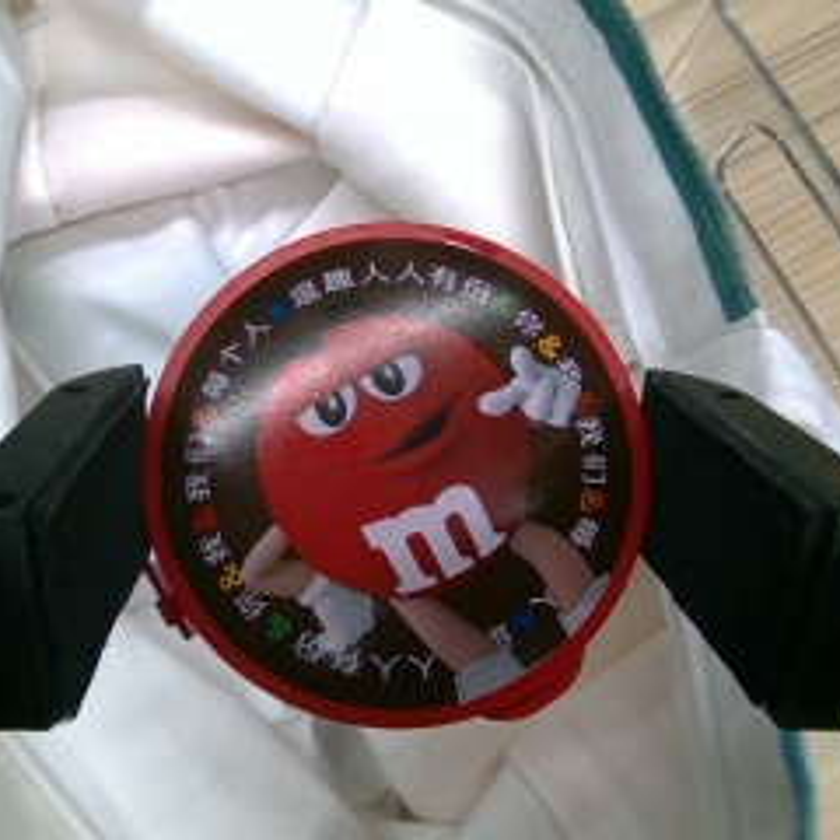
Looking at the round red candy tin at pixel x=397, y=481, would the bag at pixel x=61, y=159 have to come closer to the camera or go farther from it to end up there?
closer
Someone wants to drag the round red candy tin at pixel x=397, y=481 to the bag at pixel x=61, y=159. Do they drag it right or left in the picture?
left
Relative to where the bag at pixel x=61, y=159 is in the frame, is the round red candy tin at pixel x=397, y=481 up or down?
down
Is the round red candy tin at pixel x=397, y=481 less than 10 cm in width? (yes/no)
Yes.
